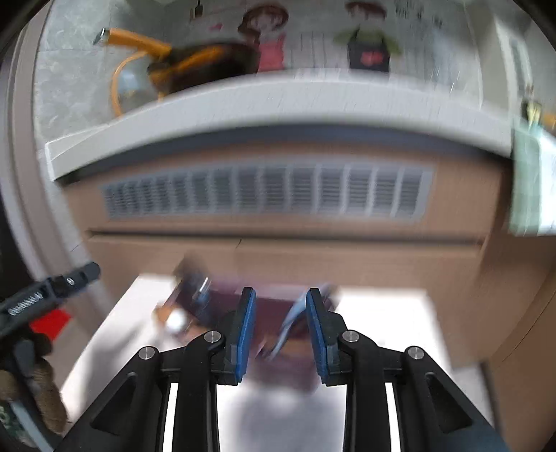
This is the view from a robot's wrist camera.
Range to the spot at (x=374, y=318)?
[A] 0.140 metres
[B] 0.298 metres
[B]
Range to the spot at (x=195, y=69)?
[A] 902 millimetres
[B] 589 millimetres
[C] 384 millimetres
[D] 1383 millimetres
[C]
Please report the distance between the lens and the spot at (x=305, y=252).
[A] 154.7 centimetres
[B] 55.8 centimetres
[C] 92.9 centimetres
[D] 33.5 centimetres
[D]
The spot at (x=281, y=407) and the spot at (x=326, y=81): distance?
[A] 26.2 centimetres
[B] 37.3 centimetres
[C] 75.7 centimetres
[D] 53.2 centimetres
[B]
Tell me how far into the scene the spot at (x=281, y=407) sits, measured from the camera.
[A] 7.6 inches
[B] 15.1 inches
[A]
